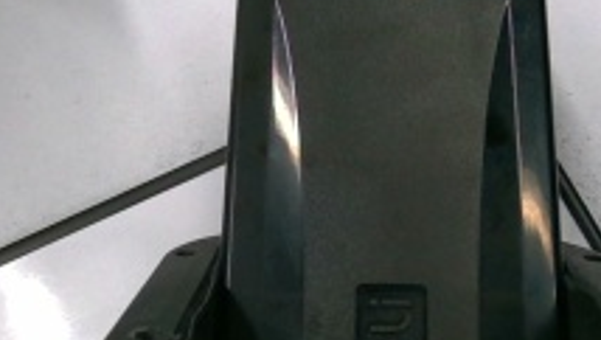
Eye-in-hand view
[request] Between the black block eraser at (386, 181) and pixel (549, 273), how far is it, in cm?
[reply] approx 2.4 cm
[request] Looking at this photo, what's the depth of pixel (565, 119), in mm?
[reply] It's 128 mm away.
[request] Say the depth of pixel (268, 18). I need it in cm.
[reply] Around 8.8 cm.
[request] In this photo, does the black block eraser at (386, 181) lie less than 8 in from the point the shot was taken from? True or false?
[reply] true
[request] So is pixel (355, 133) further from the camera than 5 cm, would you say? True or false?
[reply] true
